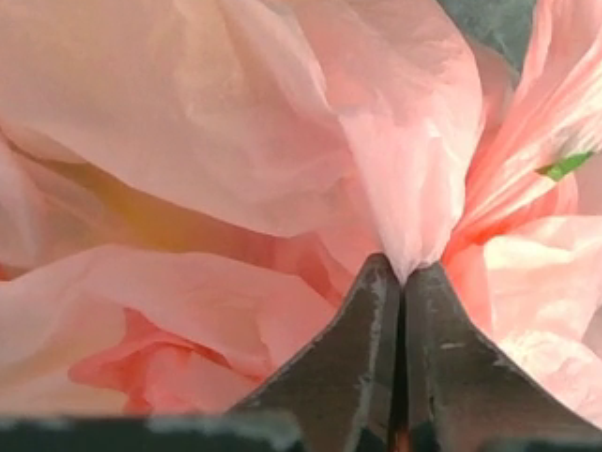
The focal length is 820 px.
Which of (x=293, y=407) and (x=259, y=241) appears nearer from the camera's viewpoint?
(x=293, y=407)

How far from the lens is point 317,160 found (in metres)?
0.160

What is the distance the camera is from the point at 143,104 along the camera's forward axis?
18.7cm

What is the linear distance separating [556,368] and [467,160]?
48 millimetres

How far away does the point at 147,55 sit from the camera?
0.186m

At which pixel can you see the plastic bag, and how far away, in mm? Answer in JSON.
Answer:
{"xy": [171, 92], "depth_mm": 182}

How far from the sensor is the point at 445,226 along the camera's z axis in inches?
5.56

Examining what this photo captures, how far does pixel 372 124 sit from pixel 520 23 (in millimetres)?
218

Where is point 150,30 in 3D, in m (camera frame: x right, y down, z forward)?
(-0.033, -0.044, 0.186)

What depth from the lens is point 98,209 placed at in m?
0.217

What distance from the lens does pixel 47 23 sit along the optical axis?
0.200 metres

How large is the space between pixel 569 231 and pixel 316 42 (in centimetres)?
6.7

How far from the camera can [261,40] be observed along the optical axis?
0.169 meters

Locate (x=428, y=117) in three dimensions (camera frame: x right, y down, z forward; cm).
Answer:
(2.3, -2.0, 14.6)

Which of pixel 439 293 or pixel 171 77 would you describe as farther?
pixel 171 77

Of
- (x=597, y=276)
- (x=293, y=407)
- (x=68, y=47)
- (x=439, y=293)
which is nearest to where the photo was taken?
(x=293, y=407)

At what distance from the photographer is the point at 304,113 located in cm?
16.0
